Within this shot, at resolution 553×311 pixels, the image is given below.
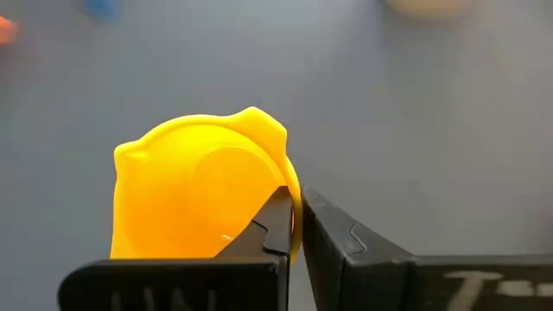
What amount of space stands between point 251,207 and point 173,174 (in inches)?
1.43

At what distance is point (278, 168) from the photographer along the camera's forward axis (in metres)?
0.103

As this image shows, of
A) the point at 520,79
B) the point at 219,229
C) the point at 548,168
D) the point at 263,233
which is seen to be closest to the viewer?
the point at 263,233

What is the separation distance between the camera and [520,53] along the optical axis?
23.9 cm

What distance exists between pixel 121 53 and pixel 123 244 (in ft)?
0.856

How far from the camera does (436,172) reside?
0.716 ft

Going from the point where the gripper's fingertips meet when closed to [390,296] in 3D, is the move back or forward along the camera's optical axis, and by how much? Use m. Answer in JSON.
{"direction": "back", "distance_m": 0.068}

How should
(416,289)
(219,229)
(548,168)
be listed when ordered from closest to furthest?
(416,289)
(219,229)
(548,168)

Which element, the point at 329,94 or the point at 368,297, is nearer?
the point at 368,297

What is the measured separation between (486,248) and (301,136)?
158 millimetres

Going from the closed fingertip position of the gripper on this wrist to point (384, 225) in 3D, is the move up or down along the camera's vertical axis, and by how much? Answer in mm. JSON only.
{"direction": "down", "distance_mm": 36}

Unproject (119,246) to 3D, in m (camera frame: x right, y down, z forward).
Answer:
(-0.061, 0.037, 0.110)

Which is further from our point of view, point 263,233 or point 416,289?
point 263,233

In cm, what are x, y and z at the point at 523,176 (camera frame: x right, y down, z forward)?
(18.6, 1.8, 20.8)

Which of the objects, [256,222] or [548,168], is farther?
[548,168]

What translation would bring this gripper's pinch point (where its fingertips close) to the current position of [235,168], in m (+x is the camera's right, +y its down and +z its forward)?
(-0.028, -0.011, 0.013)

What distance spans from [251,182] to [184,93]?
0.185m

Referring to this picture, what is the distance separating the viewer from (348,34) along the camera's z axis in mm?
270

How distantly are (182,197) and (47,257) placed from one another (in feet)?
0.693

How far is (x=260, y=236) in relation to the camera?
0.222 ft

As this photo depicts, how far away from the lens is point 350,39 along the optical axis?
268 mm

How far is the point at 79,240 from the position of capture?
0.799 ft

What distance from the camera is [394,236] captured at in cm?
20.9

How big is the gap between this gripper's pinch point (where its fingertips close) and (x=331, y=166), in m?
0.128

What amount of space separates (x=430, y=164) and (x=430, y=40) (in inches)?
4.69

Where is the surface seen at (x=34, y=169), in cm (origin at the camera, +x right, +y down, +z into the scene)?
(-23.3, 1.7, 27.1)

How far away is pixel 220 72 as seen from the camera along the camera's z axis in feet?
0.908
